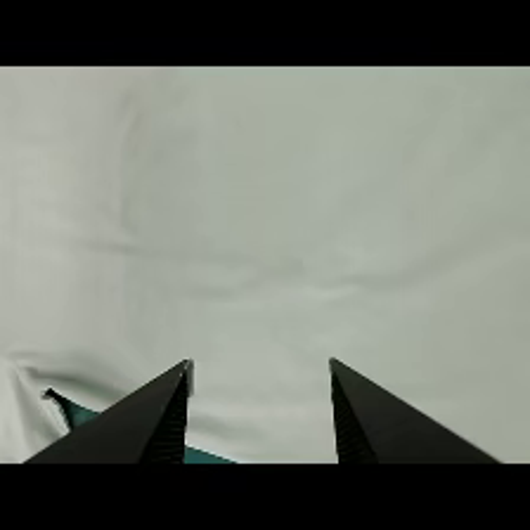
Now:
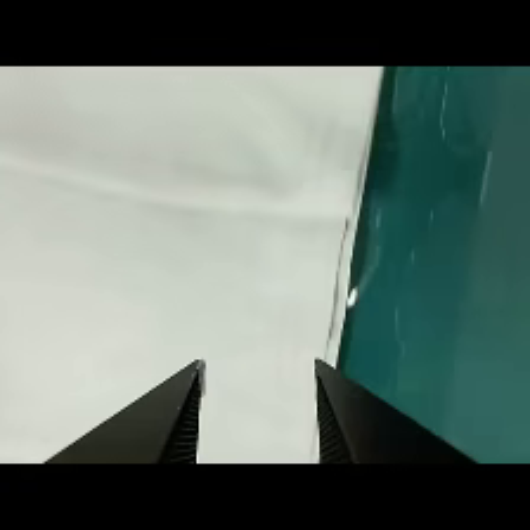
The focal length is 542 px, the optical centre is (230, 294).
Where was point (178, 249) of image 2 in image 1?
[437, 217]
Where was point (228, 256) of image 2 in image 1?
[488, 227]
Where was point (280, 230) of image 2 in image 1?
out of view
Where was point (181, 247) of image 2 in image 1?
[440, 215]
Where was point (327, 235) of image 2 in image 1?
out of view
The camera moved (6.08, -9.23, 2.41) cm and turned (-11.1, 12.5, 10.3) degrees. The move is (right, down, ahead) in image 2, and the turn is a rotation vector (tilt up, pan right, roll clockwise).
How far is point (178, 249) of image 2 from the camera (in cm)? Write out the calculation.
Same point in image 1: (437, 217)
Lens distortion: small
With the camera's turn undone = (437, 217) rotated by (11.1, -12.5, -10.3) degrees = (291, 87)
Shift in y = 87 − 249 = -162 px
Pixels from centre = 87 − 294 = -207 px
Depth = (focal length × move down − pixels from centre × move ahead) ÷ shift = (542 × (-9.23) − (-207) × 2.41) ÷ (-162) = (-5002.66 − (-498.87)) ÷ (-162) = -4503.79 ÷ (-162) = 27.8 cm
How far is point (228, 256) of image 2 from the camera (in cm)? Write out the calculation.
Same point in image 1: (488, 227)
Lens distortion: small
With the camera's turn undone = (488, 227) rotated by (11.1, -12.5, -10.3) degrees = (339, 91)
Shift in y = 91 − 256 = -165 px
Pixels from centre = 91 − 294 = -203 px
Depth = (focal length × move down − pixels from centre × move ahead) ÷ shift = (542 × (-9.23) − (-203) × 2.41) ÷ (-165) = (-5002.66 − (-489.23)) ÷ (-165) = -4513.43 ÷ (-165) = 27.4 cm
